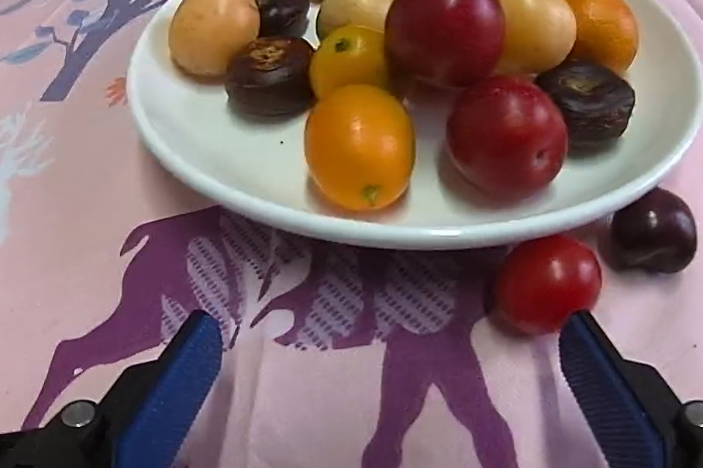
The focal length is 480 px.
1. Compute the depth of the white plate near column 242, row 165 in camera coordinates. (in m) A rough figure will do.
It's 0.17 meters away.
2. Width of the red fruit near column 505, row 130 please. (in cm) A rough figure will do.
4 centimeters or so.
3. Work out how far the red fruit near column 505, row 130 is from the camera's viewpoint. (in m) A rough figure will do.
Approximately 0.14 meters.
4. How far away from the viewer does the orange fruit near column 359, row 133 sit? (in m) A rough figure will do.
The orange fruit near column 359, row 133 sits about 0.14 meters away.
